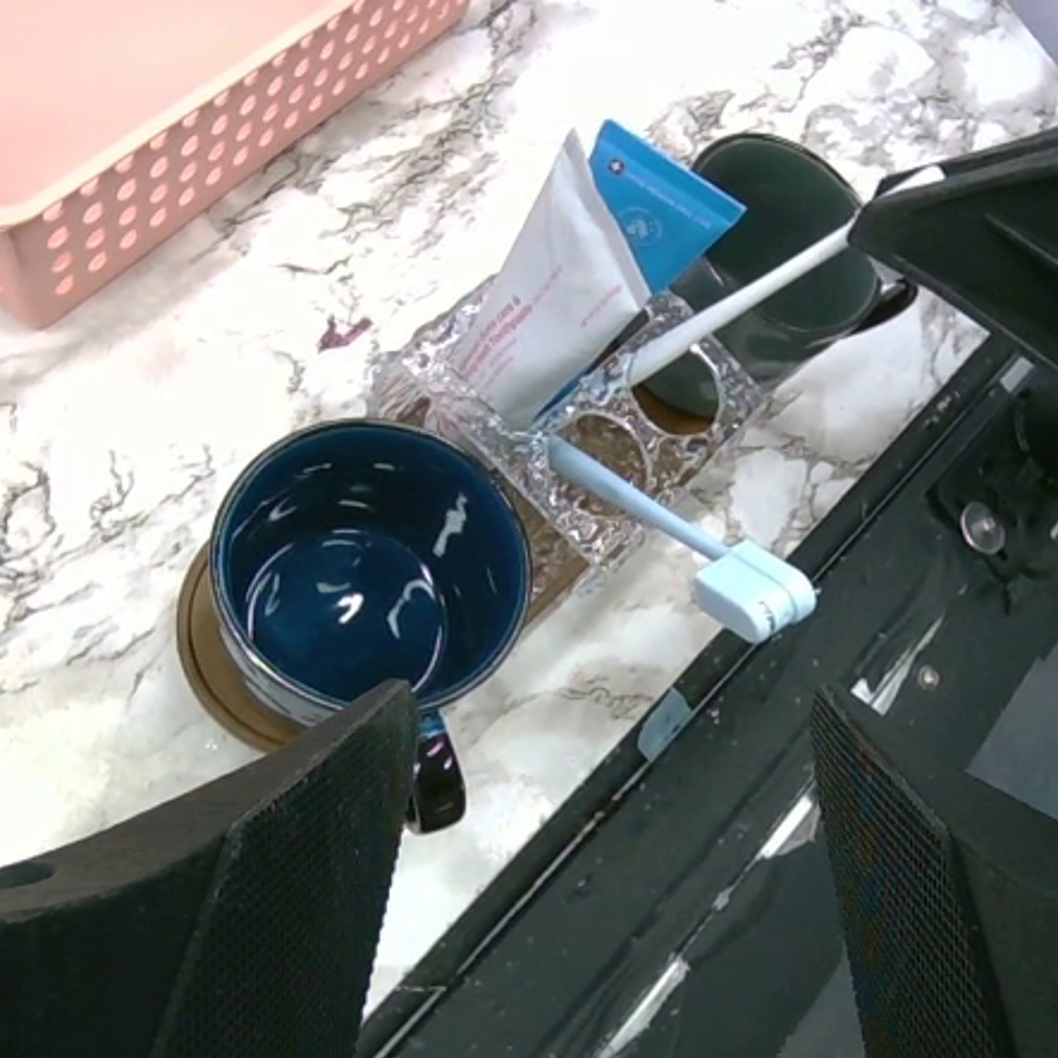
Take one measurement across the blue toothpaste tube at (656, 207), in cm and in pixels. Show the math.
True span ≈ 4.2 cm
Endpoints: (595, 146), (701, 252)
Span in the image = √((701 − 595)² + (252 − 146)²) = 150 px
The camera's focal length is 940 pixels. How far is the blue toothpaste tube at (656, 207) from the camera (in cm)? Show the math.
Distance = focal length × true span ÷ span in the image = 940 × 4.2 ÷ 150 = 26.3 cm
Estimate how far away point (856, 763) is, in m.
0.114
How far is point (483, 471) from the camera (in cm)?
28.6
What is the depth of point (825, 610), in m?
0.471
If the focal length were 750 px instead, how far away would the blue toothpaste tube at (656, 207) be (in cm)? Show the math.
Distance = focal length × true span ÷ span in the image = 750 × 4.2 ÷ 150 = 21.0 cm
